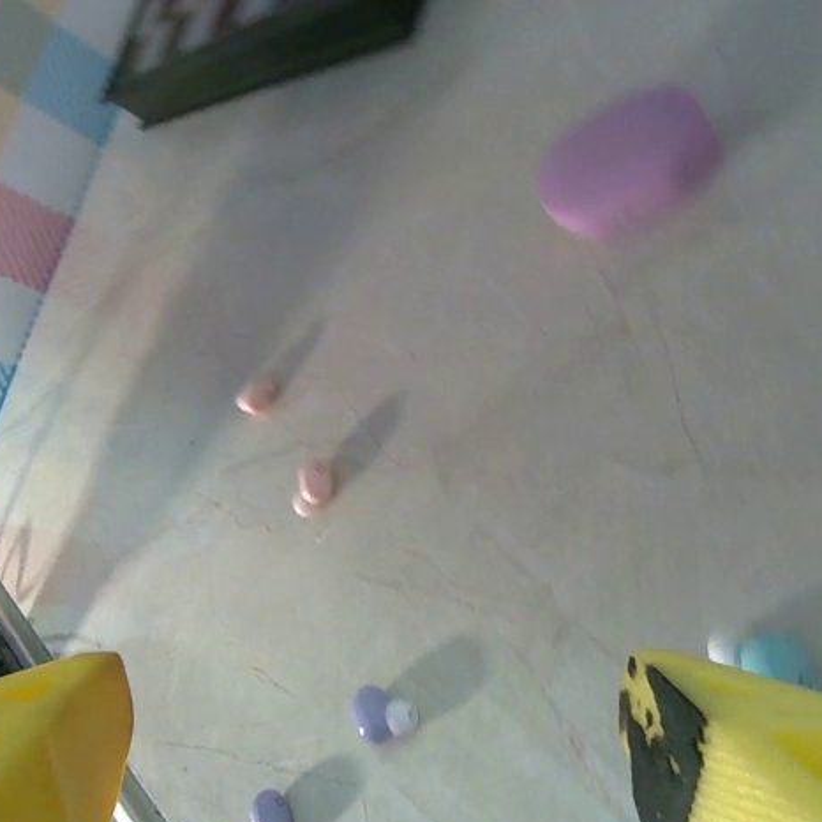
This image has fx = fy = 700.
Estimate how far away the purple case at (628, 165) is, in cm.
25.1
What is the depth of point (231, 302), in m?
0.442
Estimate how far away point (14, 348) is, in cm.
75.0
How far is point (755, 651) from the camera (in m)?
0.182
